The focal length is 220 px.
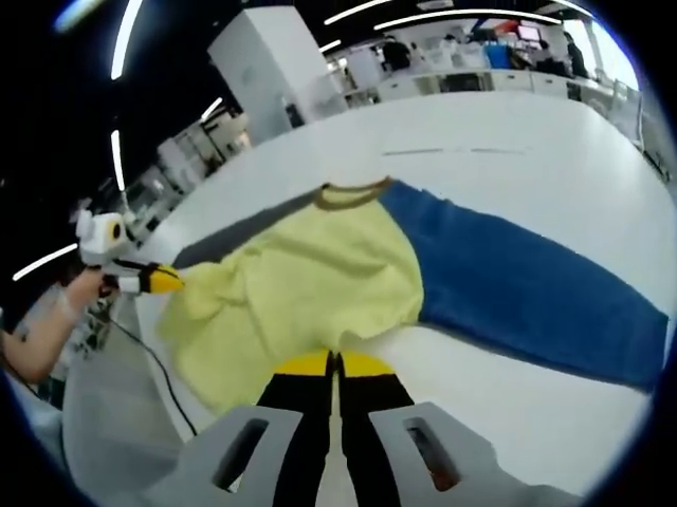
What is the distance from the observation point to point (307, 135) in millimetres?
853

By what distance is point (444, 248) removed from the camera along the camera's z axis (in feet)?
0.66

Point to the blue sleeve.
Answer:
(529,296)

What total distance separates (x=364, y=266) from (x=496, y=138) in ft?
1.21

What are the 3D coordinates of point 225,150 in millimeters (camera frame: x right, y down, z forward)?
(-3073, -2892, 5292)

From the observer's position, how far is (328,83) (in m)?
2.03

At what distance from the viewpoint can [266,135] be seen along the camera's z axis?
112.42 inches

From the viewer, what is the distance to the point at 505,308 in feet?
0.44

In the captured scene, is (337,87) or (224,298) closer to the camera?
(224,298)

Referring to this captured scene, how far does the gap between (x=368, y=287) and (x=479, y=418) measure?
0.15 m

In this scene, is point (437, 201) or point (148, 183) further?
point (148, 183)

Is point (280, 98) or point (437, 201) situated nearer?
point (437, 201)

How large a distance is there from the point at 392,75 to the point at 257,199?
2476mm

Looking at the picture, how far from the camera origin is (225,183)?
902 millimetres

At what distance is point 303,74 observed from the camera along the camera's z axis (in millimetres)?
2190

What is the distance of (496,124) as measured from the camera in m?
0.34

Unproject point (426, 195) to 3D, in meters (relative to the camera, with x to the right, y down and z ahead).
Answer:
(0.116, -0.073, 0.263)

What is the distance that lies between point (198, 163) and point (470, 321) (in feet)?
21.48
